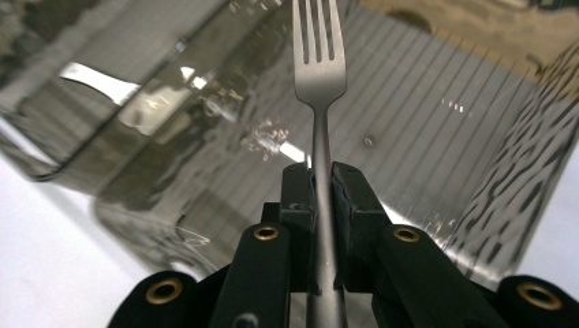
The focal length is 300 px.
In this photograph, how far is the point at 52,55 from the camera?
0.824 feet

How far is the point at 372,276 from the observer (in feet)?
0.250

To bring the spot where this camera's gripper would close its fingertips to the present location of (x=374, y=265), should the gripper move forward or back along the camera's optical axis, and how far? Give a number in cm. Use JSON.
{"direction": "back", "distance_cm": 3.9}

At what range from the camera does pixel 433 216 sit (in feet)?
0.610

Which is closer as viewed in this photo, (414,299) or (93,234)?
(414,299)

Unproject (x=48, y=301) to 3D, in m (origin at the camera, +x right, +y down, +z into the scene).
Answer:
(-0.154, 0.087, 0.189)

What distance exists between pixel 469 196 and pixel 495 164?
0.026m

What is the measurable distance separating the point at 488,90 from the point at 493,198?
0.096m

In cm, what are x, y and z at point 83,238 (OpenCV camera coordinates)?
(-13.9, 5.0, 20.0)

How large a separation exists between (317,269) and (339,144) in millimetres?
135

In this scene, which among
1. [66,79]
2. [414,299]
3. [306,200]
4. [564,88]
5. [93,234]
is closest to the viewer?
[414,299]

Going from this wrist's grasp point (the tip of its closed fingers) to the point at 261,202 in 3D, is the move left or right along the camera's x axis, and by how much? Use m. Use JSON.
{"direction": "left", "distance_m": 0.027}

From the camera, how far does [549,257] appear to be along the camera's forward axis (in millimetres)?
173

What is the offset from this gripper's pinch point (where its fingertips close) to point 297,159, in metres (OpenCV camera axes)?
(-0.003, -0.012, 0.093)

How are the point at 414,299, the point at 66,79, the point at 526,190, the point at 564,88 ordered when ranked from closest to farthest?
the point at 414,299, the point at 526,190, the point at 564,88, the point at 66,79

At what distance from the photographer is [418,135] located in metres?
0.204

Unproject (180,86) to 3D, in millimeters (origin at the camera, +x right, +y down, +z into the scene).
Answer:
(-55, -40, 152)

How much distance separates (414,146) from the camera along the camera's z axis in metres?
0.202

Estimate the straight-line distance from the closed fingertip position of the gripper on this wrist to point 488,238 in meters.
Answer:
0.091

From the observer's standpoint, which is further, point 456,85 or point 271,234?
point 456,85

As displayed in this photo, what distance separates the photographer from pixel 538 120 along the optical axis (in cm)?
16.4

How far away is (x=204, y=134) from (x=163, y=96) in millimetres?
34

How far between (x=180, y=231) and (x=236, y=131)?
76 mm

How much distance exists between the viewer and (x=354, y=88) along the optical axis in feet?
0.724

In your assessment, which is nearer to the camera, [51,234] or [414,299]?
[414,299]

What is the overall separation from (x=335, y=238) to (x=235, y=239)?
117 millimetres

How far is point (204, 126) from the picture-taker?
0.567 ft
